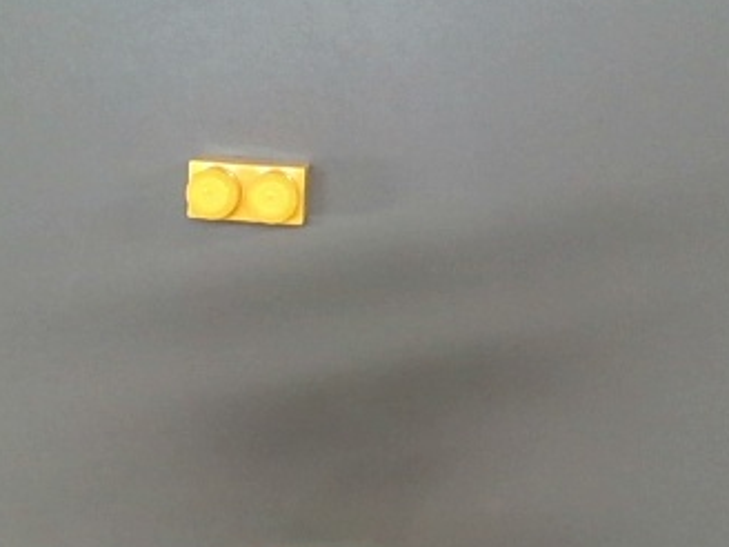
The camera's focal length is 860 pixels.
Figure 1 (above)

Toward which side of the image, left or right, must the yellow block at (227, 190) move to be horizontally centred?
Right.

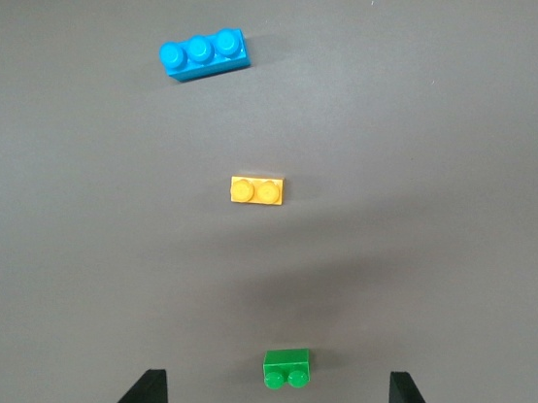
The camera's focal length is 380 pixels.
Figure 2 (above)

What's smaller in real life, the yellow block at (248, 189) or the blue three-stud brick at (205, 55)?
The yellow block.

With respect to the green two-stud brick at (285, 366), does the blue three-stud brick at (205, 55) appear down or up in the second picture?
Up.

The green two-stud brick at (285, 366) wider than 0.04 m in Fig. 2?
Yes.

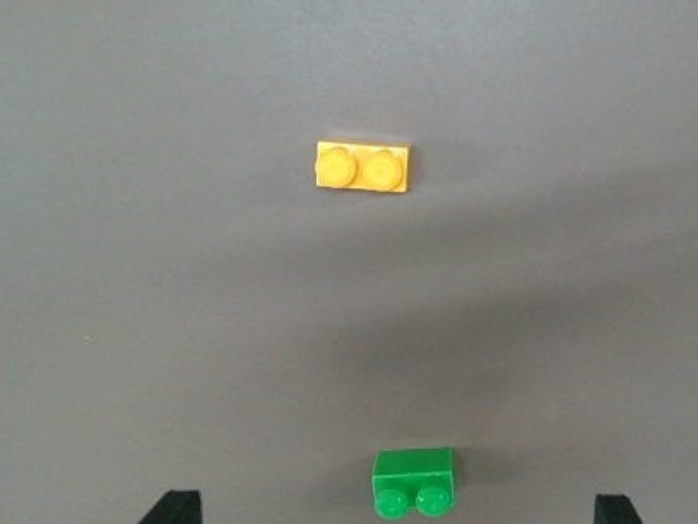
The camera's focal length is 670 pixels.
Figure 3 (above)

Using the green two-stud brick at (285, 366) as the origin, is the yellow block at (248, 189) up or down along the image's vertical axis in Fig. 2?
Up.

